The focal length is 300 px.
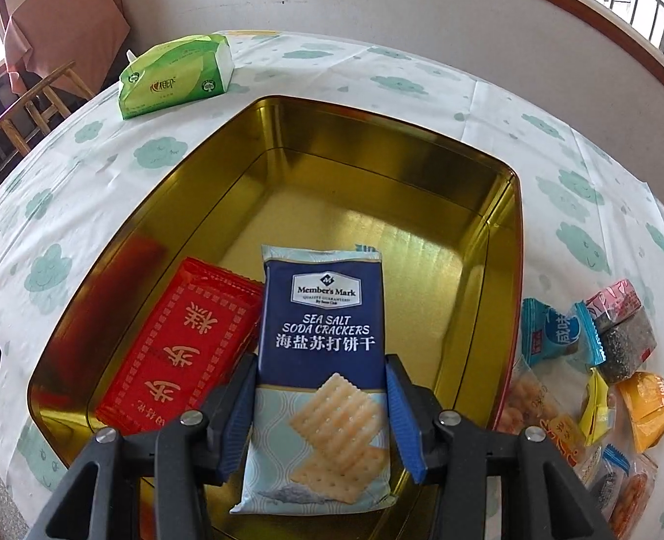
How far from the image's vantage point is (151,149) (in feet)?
0.754

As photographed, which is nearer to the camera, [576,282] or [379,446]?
[379,446]

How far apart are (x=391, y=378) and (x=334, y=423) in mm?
26

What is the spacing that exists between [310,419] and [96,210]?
0.237m

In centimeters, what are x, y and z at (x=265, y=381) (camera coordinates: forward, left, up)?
(10.5, 2.5, -4.2)

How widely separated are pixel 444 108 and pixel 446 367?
0.269 m

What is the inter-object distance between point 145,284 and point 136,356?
0.043 m

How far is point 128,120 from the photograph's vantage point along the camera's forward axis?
266mm

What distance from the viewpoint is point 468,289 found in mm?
165

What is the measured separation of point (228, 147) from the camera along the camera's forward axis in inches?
6.69

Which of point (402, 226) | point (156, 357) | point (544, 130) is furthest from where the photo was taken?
point (544, 130)

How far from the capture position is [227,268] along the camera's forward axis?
0.165m

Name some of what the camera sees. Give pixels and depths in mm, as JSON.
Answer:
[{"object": "red snack packet", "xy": [178, 348], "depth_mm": 125}, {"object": "gold tin", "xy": [374, 157], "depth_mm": 193}, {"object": "blue soda cracker packet", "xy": [325, 333], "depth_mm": 117}]

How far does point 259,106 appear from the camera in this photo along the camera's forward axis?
0.176 m

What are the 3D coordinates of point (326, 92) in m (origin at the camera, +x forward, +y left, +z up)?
(0.278, 0.004, 0.188)

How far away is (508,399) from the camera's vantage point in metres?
0.115

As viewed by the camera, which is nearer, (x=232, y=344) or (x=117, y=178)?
(x=232, y=344)

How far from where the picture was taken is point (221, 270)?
0.153 metres
